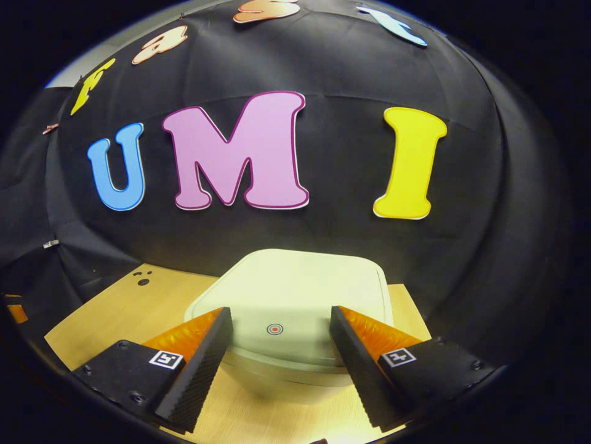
distance point <135, 246> and point <352, 147>
I need it in m.
They're about 0.807 metres apart.
What's the as-the-crow-flies distance from point <269, 181> to point <410, 330>, in m?
Close to 0.556 metres.
How far are point <272, 181> and point <359, 314> from each other, in m?
About 0.352 metres.
What is the depth value of point <352, 147>, in m?
Approximately 0.364 metres.
is point <272, 181> closer than 0.2 metres to the camera
Yes or no?
no
What's the camera depth reading for point <135, 246>, in m?
Maybe 0.569 metres.
point <267, 295> or point <410, 330> nearer to camera
Point <267, 295> is nearer.
What's the z-distance of point <269, 181> from the camera, in m?
That's 0.417 metres.
